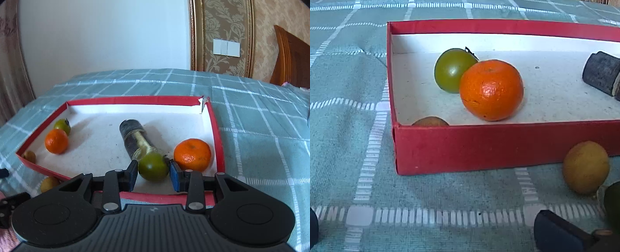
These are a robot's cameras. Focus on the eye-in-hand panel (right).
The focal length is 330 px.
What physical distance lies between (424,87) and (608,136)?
0.146m

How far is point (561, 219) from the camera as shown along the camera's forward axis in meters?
0.123

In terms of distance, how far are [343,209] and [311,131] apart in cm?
7.8

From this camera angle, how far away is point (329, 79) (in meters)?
0.272

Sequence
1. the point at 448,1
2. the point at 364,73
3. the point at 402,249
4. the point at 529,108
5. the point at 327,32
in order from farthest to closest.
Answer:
the point at 448,1 > the point at 327,32 > the point at 364,73 > the point at 529,108 > the point at 402,249

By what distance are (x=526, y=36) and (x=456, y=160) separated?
21.3cm

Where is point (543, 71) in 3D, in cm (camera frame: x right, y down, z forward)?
(7.6, -5.2, 30.8)

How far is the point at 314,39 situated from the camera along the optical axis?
1.170 feet

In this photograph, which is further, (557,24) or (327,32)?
(327,32)

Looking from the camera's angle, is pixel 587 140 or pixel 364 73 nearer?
pixel 587 140

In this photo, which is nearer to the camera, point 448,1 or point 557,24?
point 557,24

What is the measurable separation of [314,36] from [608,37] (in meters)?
0.361

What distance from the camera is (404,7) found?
0.490 meters

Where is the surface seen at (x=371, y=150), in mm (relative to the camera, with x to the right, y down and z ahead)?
(-58, 15, 197)

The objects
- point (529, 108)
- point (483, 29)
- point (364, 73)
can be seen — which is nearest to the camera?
point (529, 108)

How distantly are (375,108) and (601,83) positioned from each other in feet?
0.617

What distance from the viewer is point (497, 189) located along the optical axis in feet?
0.580

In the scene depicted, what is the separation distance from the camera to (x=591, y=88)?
11.41 inches

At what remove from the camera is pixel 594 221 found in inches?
6.33

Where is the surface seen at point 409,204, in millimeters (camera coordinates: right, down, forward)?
(-28, 40, 163)

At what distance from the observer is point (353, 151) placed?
0.194 metres

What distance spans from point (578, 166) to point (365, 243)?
11.6cm

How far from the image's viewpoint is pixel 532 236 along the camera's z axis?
15.3 centimetres
